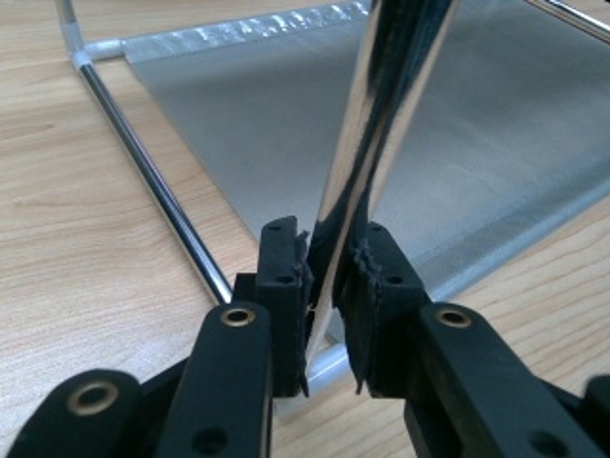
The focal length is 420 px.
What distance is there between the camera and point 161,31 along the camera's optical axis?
0.316 m

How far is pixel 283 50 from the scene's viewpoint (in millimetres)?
323

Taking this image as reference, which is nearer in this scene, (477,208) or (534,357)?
(534,357)

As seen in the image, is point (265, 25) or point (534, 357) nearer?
point (534, 357)

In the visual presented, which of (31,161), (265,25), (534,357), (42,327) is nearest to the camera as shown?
(42,327)

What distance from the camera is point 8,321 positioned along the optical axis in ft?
0.511

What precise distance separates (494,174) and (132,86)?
239 millimetres

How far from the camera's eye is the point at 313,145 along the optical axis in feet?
0.835

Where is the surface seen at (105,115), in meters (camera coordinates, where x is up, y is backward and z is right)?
(0.069, -0.243, -0.120)

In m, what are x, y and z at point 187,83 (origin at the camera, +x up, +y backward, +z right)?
(0.099, -0.276, -0.080)

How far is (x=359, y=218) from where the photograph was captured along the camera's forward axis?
0.082m

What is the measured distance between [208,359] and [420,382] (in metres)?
0.037

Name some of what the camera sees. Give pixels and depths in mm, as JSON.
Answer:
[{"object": "upright chrome leg", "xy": [357, 180], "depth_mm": 76}]

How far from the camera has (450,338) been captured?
0.067 meters

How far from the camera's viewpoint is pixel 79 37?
265mm

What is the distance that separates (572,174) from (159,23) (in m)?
0.321

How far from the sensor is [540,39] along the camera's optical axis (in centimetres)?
41.5

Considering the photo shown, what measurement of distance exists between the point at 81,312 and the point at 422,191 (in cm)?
18.7
